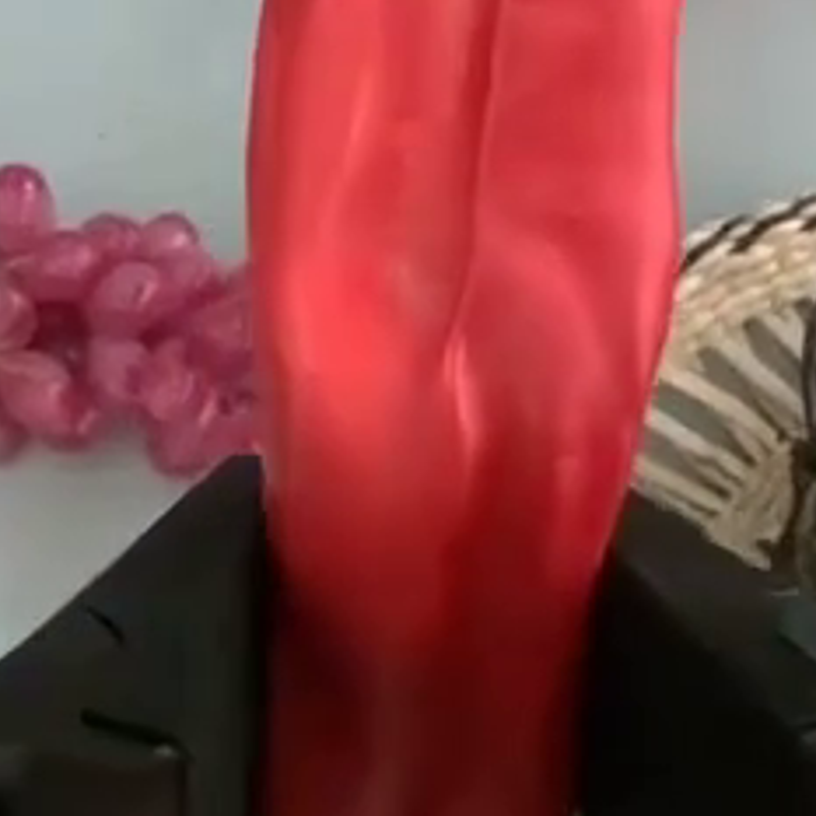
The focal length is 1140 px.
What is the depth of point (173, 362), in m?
0.261
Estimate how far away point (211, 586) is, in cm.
7.7
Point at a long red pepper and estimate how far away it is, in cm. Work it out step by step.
Pixel: (467, 211)
Endpoints: (257, 304), (666, 315)
Size in the image = √((666 − 257)² + (315 − 304)²) = 409 px
Physical size ≈ 2.9 cm
Distance from the camera = focal length × physical size ÷ size in the image = 1140 × 2.9 ÷ 409 = 8.1 cm
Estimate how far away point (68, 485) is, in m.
0.289
